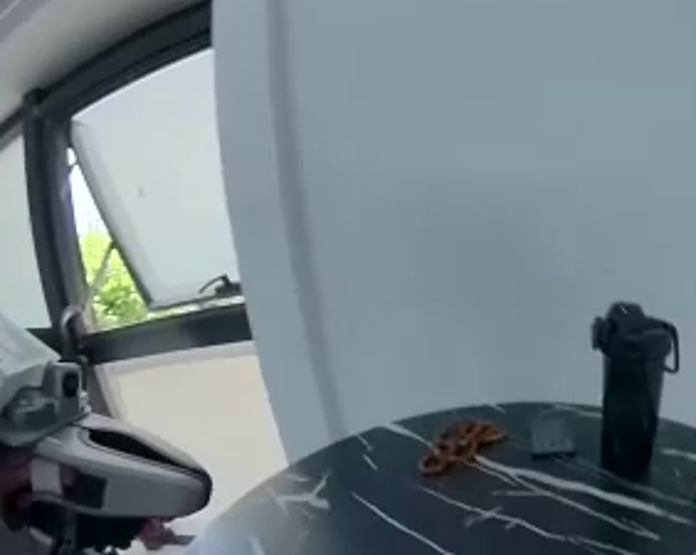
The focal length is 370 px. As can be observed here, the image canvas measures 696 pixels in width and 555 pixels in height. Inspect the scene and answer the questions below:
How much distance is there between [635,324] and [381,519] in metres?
0.386

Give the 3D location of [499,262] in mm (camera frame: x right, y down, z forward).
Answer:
(259, -35, 624)

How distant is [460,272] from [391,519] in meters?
0.429

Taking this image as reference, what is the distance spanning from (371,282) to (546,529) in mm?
504

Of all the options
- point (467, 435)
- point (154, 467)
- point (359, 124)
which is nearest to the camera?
point (154, 467)

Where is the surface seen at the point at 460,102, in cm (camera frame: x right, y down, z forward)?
(17.5, -30.8, 62.6)

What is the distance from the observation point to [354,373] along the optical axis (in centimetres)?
72.0

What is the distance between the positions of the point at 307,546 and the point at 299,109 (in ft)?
2.267

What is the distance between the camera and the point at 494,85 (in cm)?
60.7

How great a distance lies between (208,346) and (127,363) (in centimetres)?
39.3

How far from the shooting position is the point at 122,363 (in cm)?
129.5

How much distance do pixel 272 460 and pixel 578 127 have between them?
1224 millimetres

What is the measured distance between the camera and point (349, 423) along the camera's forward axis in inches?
28.85

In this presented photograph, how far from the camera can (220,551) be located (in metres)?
0.384

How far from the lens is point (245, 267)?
2.336ft

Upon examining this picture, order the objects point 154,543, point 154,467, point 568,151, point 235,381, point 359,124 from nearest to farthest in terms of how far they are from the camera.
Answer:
point 154,467, point 568,151, point 359,124, point 235,381, point 154,543

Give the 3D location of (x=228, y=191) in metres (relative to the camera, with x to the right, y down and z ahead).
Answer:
(-0.214, -0.156, 0.705)

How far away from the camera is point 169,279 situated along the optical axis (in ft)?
4.937

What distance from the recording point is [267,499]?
483mm

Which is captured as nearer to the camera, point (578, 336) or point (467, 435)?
point (467, 435)

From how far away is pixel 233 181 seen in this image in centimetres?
70.2

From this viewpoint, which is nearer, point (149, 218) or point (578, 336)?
point (578, 336)

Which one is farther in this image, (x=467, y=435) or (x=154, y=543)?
(x=154, y=543)
